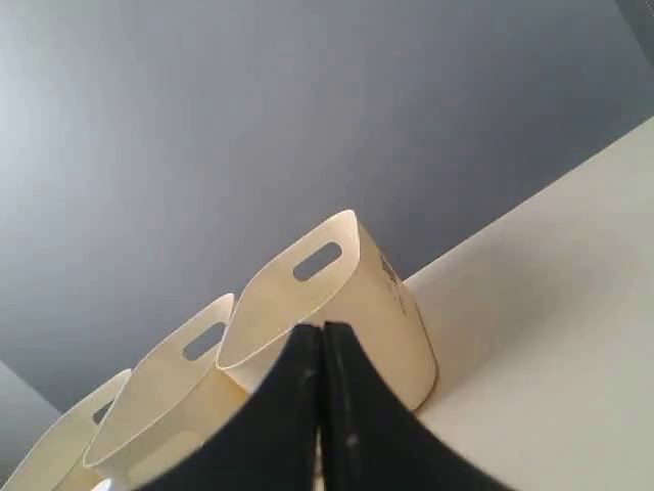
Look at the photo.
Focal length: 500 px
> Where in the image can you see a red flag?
Red flag not found
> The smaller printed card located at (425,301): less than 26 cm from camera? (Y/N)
Not found
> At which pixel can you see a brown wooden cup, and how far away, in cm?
Not in this picture
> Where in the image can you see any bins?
(338,296)
